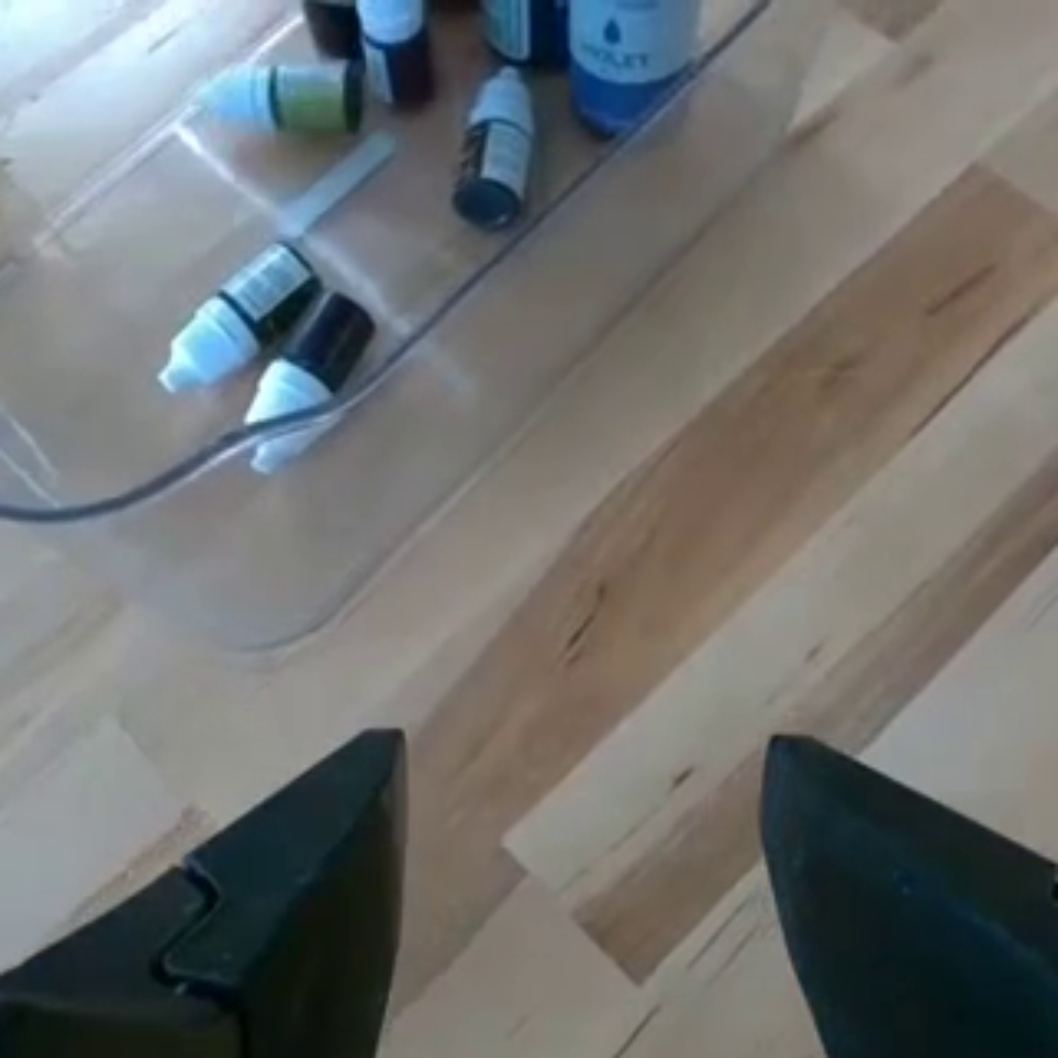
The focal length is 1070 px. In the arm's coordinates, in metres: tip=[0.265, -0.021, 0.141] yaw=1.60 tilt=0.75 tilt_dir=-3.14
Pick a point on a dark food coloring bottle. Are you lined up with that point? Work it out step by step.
Dark food coloring bottle: at (502, 117)
Spot straight below the gripper: (538, 937)
Error right in the image: about -0.008 m
Error up in the image: about 0.219 m
Image right, in the arm's axes = (cos(yaw), sin(yaw)) = (cos(1.60), sin(1.60)) = (-0.029, 1.000)
Image up, in the arm's axes = (-sin(yaw), cos(yaw)) = (-1.000, -0.029)
Move = error right * image right + error up * image up = -0.008 * (-0.029, 1.000) + 0.219 * (-1.000, -0.029) = (-0.219, -0.014) m
New position = tip + move = (0.265, -0.021) + (-0.219, -0.014) = (0.046, -0.035) m
Length of the move = sqrt((-0.219)^2 + (-0.014)^2) = 0.219 m
Lined up (within 0.02 m)? 0.219 >= 0.02, so no
